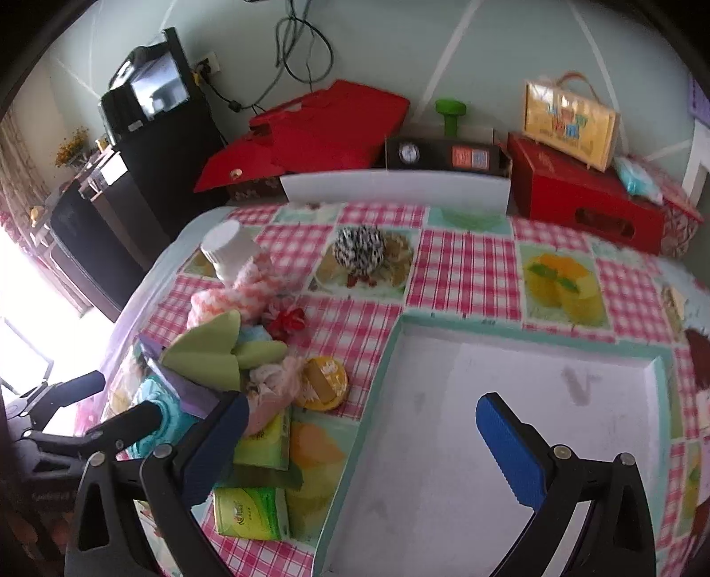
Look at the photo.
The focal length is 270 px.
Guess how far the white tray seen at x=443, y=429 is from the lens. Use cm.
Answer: 19.3 cm
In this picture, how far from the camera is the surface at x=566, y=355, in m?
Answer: 0.197 m
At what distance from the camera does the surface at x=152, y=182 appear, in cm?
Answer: 47.7 cm
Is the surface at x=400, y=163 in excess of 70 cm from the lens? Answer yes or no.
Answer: no
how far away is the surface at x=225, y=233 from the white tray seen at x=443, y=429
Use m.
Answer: 0.269 m
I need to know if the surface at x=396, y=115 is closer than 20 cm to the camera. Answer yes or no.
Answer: no
